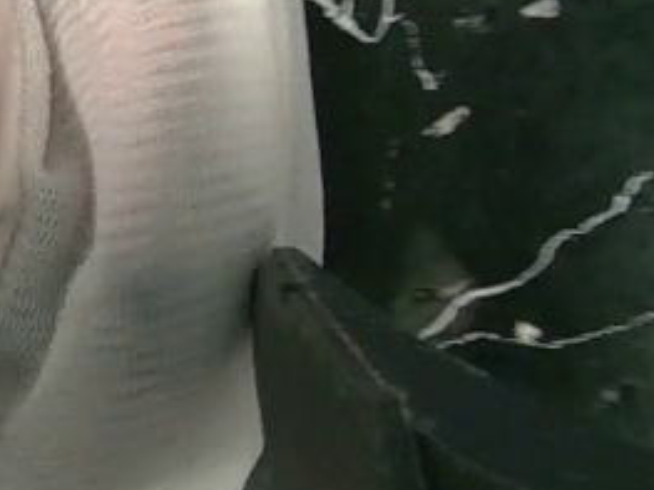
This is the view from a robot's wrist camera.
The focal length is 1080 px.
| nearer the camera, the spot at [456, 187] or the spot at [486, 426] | the spot at [486, 426] |
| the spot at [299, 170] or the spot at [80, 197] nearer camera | the spot at [80, 197] |
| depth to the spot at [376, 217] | 197 millimetres |
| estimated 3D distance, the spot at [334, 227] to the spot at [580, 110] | 46 millimetres |
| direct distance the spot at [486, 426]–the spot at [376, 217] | 112 millimetres |
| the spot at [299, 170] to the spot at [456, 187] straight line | 50 millimetres |
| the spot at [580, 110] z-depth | 183 millimetres |
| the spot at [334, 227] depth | 200 millimetres |
